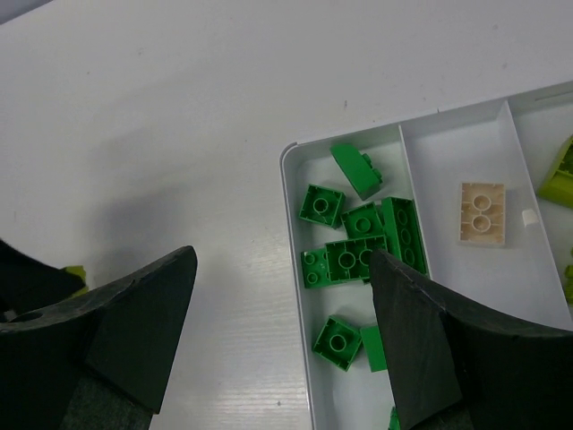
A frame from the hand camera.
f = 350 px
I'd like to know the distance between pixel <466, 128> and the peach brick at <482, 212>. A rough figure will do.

~0.08 metres

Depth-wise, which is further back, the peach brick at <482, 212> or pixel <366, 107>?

pixel <366, 107>

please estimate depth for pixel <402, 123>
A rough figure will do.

~0.28 metres

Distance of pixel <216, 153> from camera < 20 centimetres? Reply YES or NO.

NO

